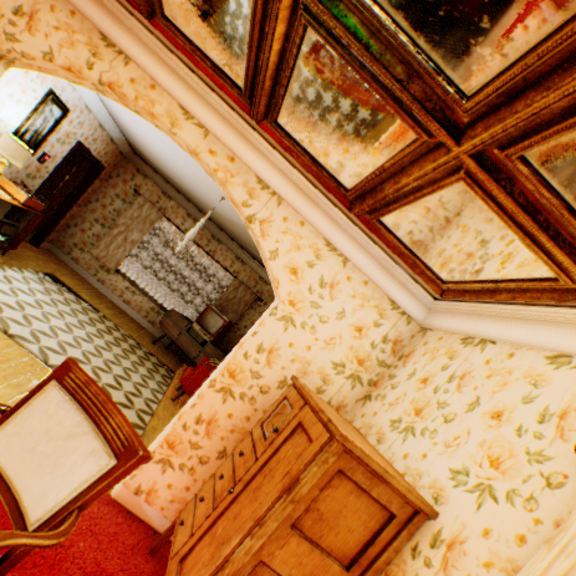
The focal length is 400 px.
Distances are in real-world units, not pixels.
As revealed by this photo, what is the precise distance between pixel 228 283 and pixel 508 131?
30.2ft

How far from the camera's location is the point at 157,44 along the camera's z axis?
3.22 metres

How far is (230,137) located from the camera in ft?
11.1

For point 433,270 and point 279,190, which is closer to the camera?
point 433,270

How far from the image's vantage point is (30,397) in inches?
70.0

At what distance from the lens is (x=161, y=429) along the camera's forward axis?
5.28 m

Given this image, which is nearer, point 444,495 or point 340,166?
point 444,495

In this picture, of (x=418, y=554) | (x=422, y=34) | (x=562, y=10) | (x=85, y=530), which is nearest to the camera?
(x=562, y=10)

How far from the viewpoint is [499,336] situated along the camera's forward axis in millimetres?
2678

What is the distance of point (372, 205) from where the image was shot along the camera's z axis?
2.80 metres

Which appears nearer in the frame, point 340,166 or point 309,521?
point 309,521

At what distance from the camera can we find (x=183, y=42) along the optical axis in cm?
291

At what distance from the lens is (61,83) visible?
6194mm

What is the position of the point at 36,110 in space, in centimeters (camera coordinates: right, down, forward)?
(-380, -266, 602)

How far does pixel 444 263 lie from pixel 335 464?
1619 mm

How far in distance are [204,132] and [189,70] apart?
46 centimetres

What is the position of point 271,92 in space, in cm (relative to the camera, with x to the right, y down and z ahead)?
(-11, -119, 260)

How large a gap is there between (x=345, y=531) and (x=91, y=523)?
6.75ft

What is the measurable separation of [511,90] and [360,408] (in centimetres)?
265

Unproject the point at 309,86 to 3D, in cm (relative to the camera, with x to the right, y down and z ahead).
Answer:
(10, -107, 229)

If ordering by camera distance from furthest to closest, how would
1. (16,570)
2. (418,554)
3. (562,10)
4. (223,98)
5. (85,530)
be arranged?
(223,98), (85,530), (16,570), (418,554), (562,10)

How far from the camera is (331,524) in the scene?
2.00 metres

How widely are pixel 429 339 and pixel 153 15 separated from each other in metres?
3.18
